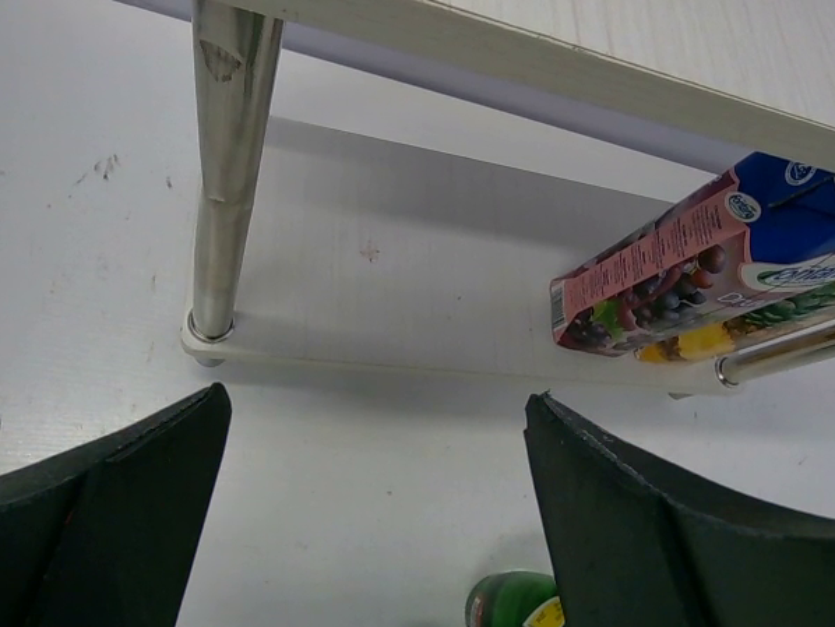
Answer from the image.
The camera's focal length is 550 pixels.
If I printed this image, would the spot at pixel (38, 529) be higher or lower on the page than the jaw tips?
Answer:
Lower
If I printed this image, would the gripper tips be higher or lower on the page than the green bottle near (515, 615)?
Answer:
Higher
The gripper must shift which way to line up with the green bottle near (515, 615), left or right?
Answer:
Right
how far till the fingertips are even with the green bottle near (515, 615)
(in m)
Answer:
0.007 m
